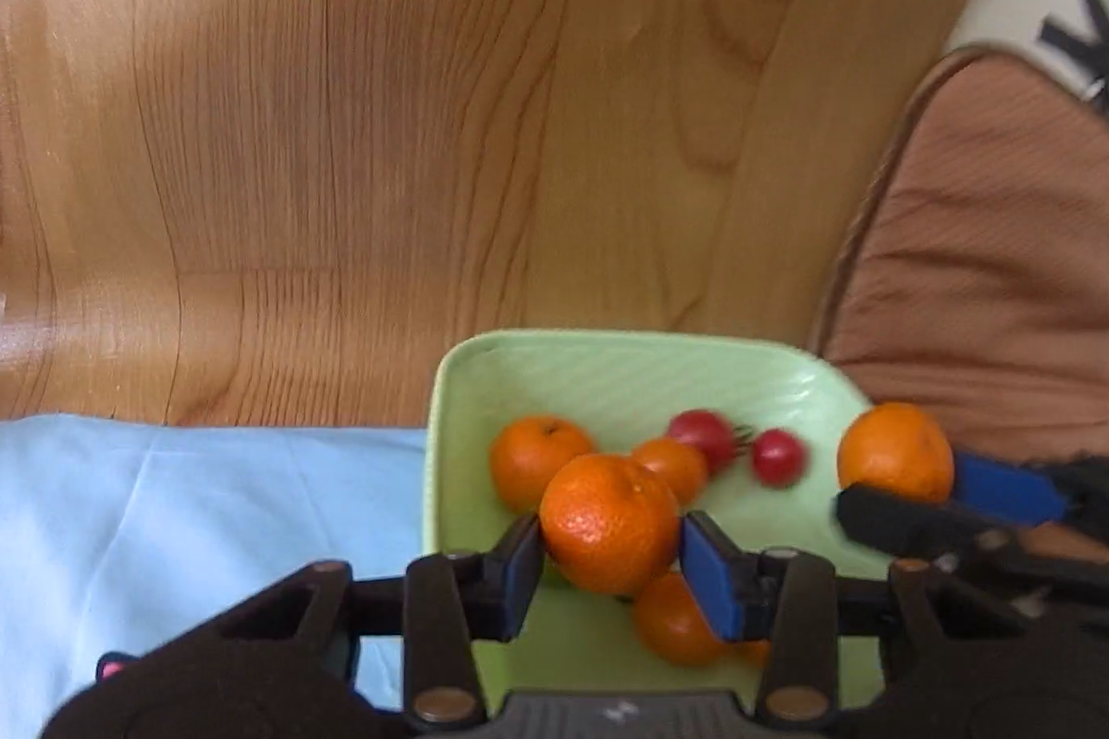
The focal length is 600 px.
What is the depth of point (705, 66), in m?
0.217
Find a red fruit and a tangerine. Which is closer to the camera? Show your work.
Red fruit: pixel (781, 456), depth ≈ 24.8 cm
Tangerine: pixel (612, 521), depth ≈ 13.7 cm
Compare the depths: 13.7 < 24.8
Answer: tangerine
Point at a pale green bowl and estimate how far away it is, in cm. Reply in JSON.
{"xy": [620, 383], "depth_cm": 25.0}
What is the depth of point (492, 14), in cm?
18.4
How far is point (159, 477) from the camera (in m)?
0.189
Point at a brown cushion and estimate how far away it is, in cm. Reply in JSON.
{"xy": [1012, 250], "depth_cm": 28.6}
